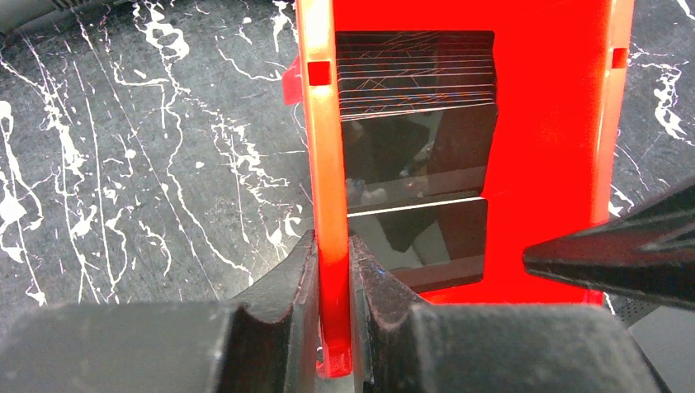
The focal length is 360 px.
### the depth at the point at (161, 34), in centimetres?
It's 27.2 cm away.

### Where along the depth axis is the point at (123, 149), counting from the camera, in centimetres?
Roughly 24.1 cm.

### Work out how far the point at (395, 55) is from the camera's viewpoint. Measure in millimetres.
About 173 mm from the camera.

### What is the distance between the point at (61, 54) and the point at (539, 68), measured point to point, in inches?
roughly 12.6 in

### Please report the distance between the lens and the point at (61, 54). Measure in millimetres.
Maybe 261 mm.

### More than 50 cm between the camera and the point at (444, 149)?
no

